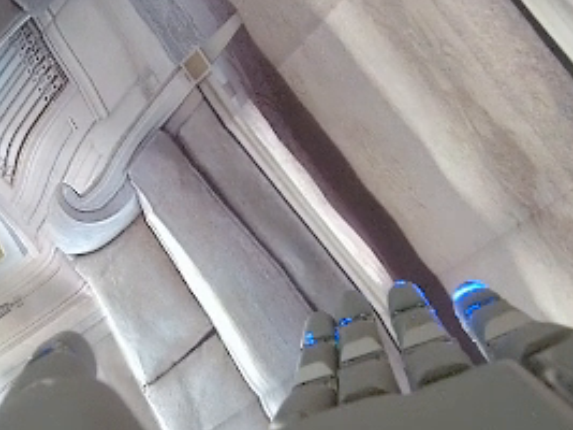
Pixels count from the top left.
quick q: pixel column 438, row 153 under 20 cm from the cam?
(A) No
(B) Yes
A
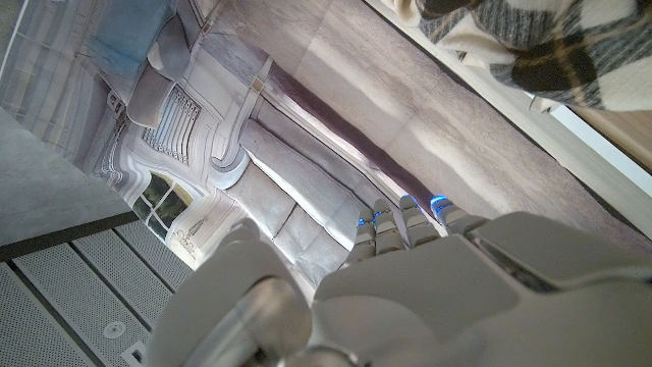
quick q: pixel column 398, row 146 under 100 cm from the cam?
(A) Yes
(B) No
A
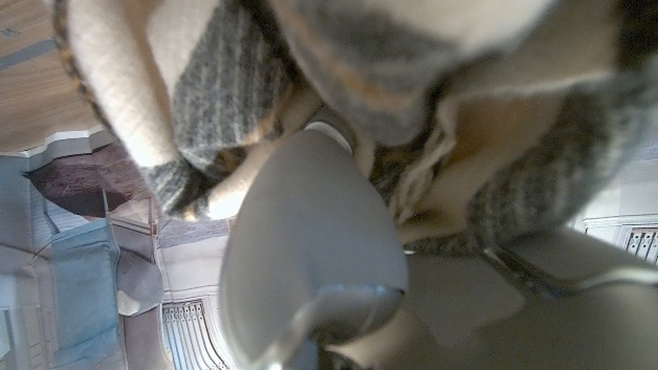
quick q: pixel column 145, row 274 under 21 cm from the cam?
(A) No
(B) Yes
A
